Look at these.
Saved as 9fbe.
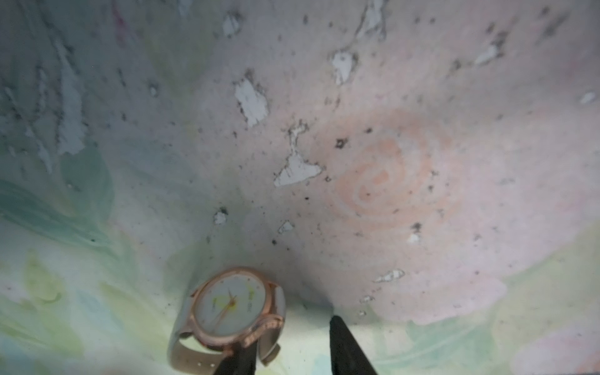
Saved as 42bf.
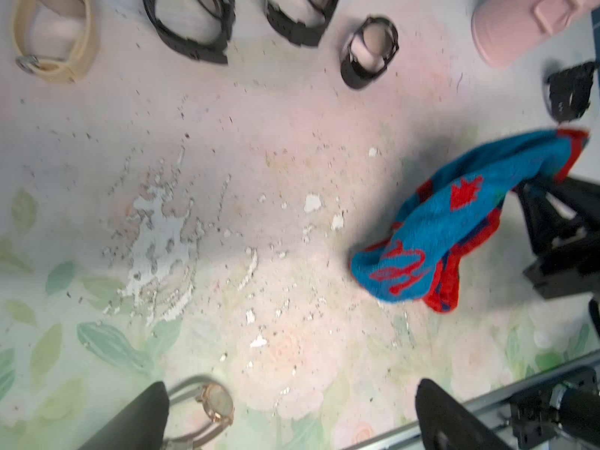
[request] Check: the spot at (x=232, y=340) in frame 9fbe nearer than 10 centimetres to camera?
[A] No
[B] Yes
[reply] [B] Yes
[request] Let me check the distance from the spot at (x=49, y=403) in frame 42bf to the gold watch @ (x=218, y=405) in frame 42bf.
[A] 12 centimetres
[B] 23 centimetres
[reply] [A] 12 centimetres
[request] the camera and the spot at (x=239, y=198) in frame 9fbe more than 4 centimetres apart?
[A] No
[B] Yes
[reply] [B] Yes
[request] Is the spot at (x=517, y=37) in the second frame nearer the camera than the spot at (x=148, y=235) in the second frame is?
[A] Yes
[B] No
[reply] [B] No
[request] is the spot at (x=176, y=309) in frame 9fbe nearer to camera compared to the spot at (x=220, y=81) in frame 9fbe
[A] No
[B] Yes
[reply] [A] No
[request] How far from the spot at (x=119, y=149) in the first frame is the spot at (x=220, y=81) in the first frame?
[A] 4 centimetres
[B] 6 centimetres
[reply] [A] 4 centimetres
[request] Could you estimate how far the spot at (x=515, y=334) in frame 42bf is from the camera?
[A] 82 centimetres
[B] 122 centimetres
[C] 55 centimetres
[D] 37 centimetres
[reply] [D] 37 centimetres
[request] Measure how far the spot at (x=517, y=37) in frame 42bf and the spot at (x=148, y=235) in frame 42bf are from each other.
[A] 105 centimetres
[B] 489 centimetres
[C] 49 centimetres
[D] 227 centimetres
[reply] [C] 49 centimetres
